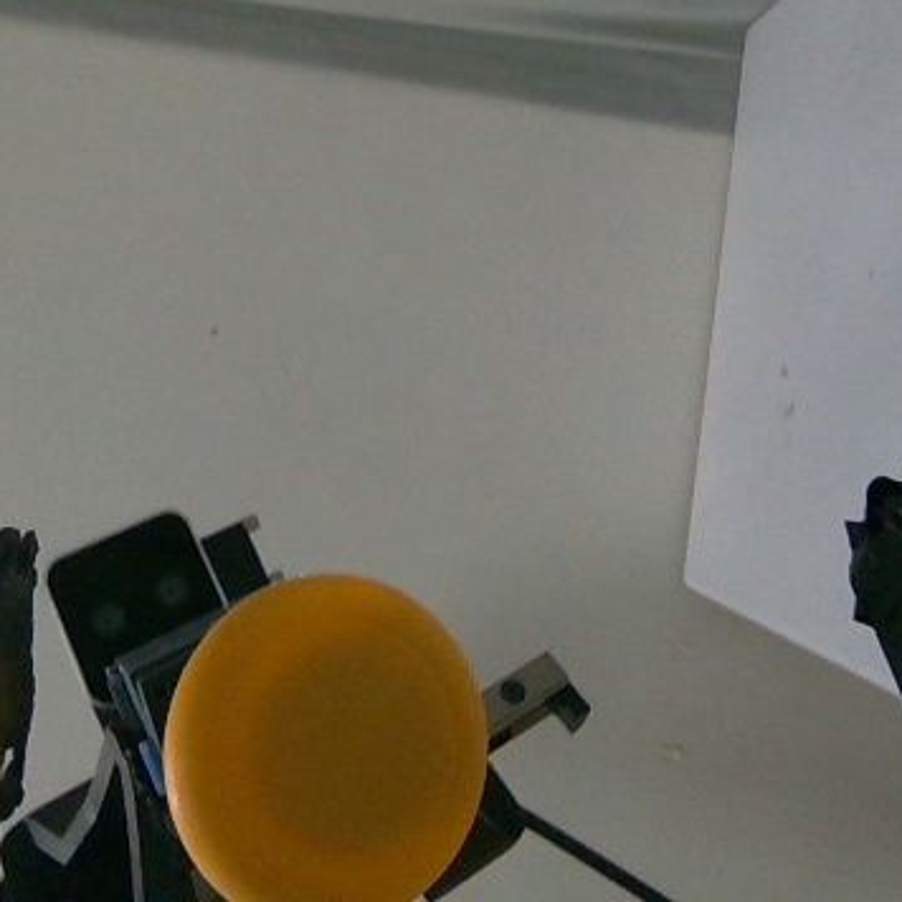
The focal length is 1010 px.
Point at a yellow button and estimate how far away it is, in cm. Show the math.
Pixel: (325, 736)
Edge pixels: (165, 738), (485, 738)
Size in the image = 485 - 165 = 320 px
Physical size ≈ 3.4 cm
Depth = focal length × physical size / size in the image = 1010 × 3.4 / 320 = 10.7 cm
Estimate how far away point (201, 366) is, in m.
0.86
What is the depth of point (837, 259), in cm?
65.3
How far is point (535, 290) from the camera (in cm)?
86.0
